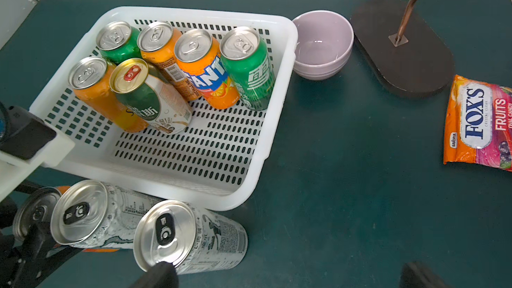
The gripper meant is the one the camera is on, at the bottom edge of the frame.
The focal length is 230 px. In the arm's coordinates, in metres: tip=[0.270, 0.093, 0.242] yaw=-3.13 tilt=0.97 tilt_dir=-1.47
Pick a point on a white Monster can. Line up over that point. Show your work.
White Monster can: at (185, 235)
Where the gripper would land: (306, 279)
Gap right in the image ≈ -0.094 m
Gap up in the image ≈ 0.028 m
Image right, in the arm's axes = (cos(yaw), sin(yaw)) = (cos(-3.13), sin(-3.13)) = (-1.000, -0.012)
Image up, in the arm's axes = (-sin(yaw), cos(yaw)) = (0.012, -1.000)
Move = gap right · image right + gap up · image up = -0.094 · (-1.000, -0.012) + 0.028 · (0.012, -1.000) = (0.094, -0.027) m
New position = tip + move = (0.270, 0.093) + (0.094, -0.027) = (0.364, 0.066) m
Length of the move = √(0.094² + (-0.027)²) = 0.098 m
Lined up before moving (within 0.02 m)? 0.098 ≥ 0.02, so no
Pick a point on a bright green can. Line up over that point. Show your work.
Bright green can: at (245, 57)
Where the gripper would land: (306, 279)
Gap right in the image ≈ -0.064 m
Gap up in the image ≈ 0.234 m
Image right, in the arm's axes = (cos(yaw), sin(yaw)) = (cos(-3.13), sin(-3.13)) = (-1.000, -0.012)
Image up, in the arm's axes = (-sin(yaw), cos(yaw)) = (0.012, -1.000)
Move = gap right · image right + gap up · image up = -0.064 · (-1.000, -0.012) + 0.234 · (0.012, -1.000) = (0.067, -0.233) m
New position = tip + move = (0.270, 0.093) + (0.067, -0.233) = (0.337, -0.140) m
Length of the move = √(0.067² + (-0.233)²) = 0.242 m
Lined up before moving (within 0.02 m)? 0.242 ≥ 0.02, so no
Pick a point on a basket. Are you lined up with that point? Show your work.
Basket: at (201, 165)
Where the gripper would land: (306, 279)
Gap right in the image ≈ -0.162 m
Gap up in the image ≈ 0.148 m
Image right, in the arm's axes = (cos(yaw), sin(yaw)) = (cos(-3.13), sin(-3.13)) = (-1.000, -0.012)
Image up, in the arm's axes = (-sin(yaw), cos(yaw)) = (0.012, -1.000)
Move = gap right · image right + gap up · image up = -0.162 · (-1.000, -0.012) + 0.148 · (0.012, -1.000) = (0.164, -0.146) m
New position = tip + move = (0.270, 0.093) + (0.164, -0.146) = (0.434, -0.053) m
Length of the move = √(0.164² + (-0.146)²) = 0.220 m
Lined up (within 0.02 m)? 0.220 ≥ 0.02, so no
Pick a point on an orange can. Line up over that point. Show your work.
Orange can: at (196, 46)
Where the gripper would land: (306, 279)
Gap right in the image ≈ -0.136 m
Gap up in the image ≈ 0.261 m
Image right, in the arm's axes = (cos(yaw), sin(yaw)) = (cos(-3.13), sin(-3.13)) = (-1.000, -0.012)
Image up, in the arm's axes = (-sin(yaw), cos(yaw)) = (0.012, -1.000)
Move = gap right · image right + gap up · image up = -0.136 · (-1.000, -0.012) + 0.261 · (0.012, -1.000) = (0.139, -0.259) m
New position = tip + move = (0.270, 0.093) + (0.139, -0.259) = (0.409, -0.166) m
Length of the move = √(0.139² + (-0.259)²) = 0.294 m
Lined up before moving (within 0.02 m)? 0.294 ≥ 0.02, so no
